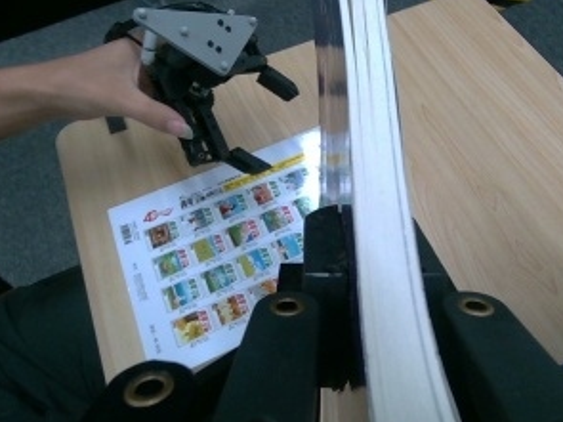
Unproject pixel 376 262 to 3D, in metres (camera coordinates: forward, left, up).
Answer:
(0.063, -0.015, -0.008)

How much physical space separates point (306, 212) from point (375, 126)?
34.3 centimetres

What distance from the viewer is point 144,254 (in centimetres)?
41.6

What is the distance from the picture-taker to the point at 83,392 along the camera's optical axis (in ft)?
1.458

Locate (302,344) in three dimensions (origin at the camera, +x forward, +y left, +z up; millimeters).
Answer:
(62, -3, -20)

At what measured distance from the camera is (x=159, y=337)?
37.8cm

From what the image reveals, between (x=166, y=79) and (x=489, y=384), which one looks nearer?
(x=489, y=384)

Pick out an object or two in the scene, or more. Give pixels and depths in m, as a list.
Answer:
- white page block (375, 205): 0.068 m

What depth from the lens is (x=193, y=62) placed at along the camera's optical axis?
0.332 m

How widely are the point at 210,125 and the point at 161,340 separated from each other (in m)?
0.195

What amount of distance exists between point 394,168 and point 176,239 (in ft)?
1.216

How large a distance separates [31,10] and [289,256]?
1.318 meters

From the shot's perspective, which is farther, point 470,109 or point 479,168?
point 470,109

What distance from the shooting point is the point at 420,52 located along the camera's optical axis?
0.525 m

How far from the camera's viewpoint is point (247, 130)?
493 millimetres

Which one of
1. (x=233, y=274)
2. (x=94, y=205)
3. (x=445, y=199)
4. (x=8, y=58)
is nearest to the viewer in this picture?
(x=233, y=274)

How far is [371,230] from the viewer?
0.066 meters

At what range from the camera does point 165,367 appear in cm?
6.3
